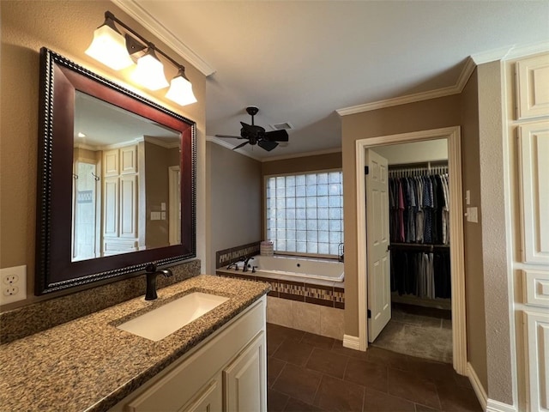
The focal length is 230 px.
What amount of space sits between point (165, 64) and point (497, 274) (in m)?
2.51

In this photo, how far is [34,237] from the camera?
0.85m

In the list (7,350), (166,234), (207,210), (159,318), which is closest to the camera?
(7,350)

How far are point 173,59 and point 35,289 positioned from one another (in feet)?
4.61

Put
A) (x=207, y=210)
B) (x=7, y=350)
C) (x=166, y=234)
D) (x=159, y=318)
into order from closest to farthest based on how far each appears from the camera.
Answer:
(x=7, y=350)
(x=159, y=318)
(x=166, y=234)
(x=207, y=210)

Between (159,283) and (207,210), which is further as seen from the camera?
(207,210)

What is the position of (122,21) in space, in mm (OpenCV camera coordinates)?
(-769, -930, 1164)

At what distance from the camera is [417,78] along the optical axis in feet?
6.05

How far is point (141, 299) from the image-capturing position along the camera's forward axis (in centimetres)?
115

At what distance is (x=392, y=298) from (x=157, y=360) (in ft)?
12.0

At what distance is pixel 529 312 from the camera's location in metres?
1.45

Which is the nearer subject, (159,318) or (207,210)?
(159,318)

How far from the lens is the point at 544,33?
54.2 inches

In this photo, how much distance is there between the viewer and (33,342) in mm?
775

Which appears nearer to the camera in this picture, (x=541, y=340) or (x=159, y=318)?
(x=159, y=318)

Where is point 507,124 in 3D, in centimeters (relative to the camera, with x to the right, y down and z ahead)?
(153, -53, 151)

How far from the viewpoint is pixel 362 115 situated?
2.33m

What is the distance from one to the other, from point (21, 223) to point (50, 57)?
0.63m

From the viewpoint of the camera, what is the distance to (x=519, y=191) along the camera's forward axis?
4.84ft

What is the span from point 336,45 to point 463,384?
8.87 ft

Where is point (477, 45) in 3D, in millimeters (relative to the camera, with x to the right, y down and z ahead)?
(1304, -1028, 1480)

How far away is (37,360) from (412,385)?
2.33 metres

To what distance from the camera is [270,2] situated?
1.17m
